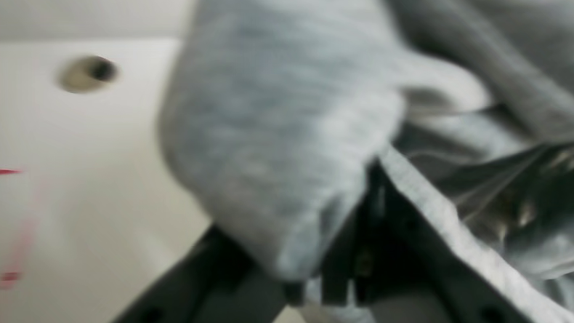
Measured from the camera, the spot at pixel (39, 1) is 0.58 m away.
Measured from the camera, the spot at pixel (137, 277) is 0.32 m away.
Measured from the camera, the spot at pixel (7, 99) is 0.49 m away.
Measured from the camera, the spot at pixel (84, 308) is 0.30 m away.
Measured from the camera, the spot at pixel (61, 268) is 0.33 m away.
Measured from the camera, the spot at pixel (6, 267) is 0.33 m away.
